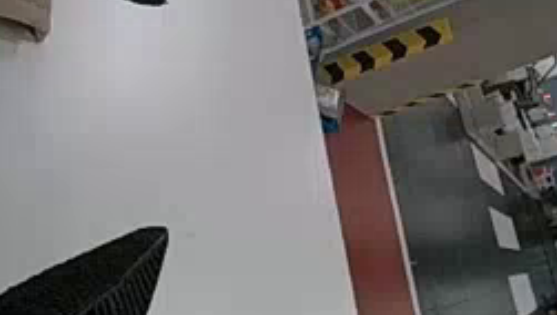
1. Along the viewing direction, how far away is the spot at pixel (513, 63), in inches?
about 107 in
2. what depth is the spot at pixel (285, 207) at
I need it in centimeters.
about 55 cm
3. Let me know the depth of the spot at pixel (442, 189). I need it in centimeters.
about 452 cm
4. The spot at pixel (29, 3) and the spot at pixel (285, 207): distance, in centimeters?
about 32 cm
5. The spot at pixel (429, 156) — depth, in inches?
about 175 in
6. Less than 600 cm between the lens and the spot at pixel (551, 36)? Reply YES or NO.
YES
